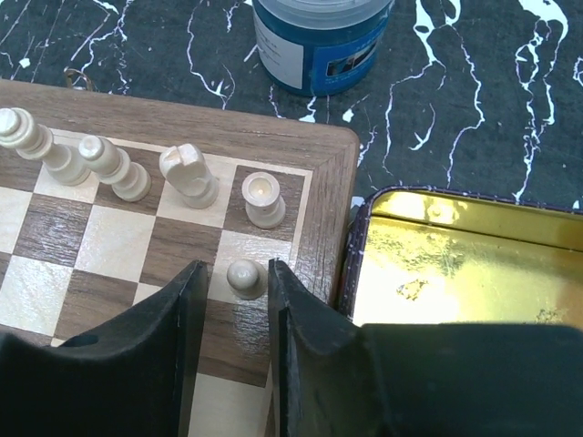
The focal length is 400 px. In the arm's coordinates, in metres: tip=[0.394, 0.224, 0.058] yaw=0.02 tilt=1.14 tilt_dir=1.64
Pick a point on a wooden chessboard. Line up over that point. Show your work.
Wooden chessboard: at (17, 254)
Spot straight below the gripper: (234, 269)
Offset right in the image: about -0.101 m
Offset up in the image: about 0.011 m
Image right, in the arm's axes = (cos(yaw), sin(yaw)) = (cos(0.02), sin(0.02)) = (1.000, 0.020)
Image up, in the arm's axes = (-sin(yaw), cos(yaw)) = (-0.020, 1.000)
Move = offset right * image right + offset up * image up = -0.101 * (1.000, 0.020) + 0.011 * (-0.020, 1.000) = (-0.101, 0.009) m
Target = tip + move = (0.394, 0.224) + (-0.101, 0.009) = (0.293, 0.233) m
Distance to move = sqrt((-0.101)^2 + 0.009^2) = 0.101 m
Already lined up (within 0.02 m)? 0.101 >= 0.02, so no
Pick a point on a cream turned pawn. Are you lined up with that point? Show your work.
Cream turned pawn: at (122, 173)
Spot straight below the gripper: (234, 269)
Offset right in the image: about -0.042 m
Offset up in the image: about 0.037 m
Image right, in the arm's axes = (cos(yaw), sin(yaw)) = (cos(0.02), sin(0.02)) = (1.000, 0.020)
Image up, in the arm's axes = (-sin(yaw), cos(yaw)) = (-0.020, 1.000)
Move = offset right * image right + offset up * image up = -0.042 * (1.000, 0.020) + 0.037 * (-0.020, 1.000) = (-0.043, 0.036) m
Target = tip + move = (0.394, 0.224) + (-0.043, 0.036) = (0.351, 0.260) m
Distance to move = sqrt((-0.043)^2 + 0.036^2) = 0.056 m
Lined up (within 0.02 m)? 0.056 >= 0.02, so no
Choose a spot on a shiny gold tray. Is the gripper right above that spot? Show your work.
Shiny gold tray: at (460, 259)
Spot straight below the gripper: (234, 269)
Offset right in the image: about 0.098 m
Offset up in the image: about 0.008 m
Image right, in the arm's axes = (cos(yaw), sin(yaw)) = (cos(0.02), sin(0.02)) = (1.000, 0.020)
Image up, in the arm's axes = (-sin(yaw), cos(yaw)) = (-0.020, 1.000)
Move = offset right * image right + offset up * image up = 0.098 * (1.000, 0.020) + 0.008 * (-0.020, 1.000) = (0.098, 0.010) m
Target = tip + move = (0.394, 0.224) + (0.098, 0.010) = (0.492, 0.234) m
Distance to move = sqrt(0.098^2 + 0.010^2) = 0.099 m
Lined up (within 0.02 m)? 0.099 >= 0.02, so no
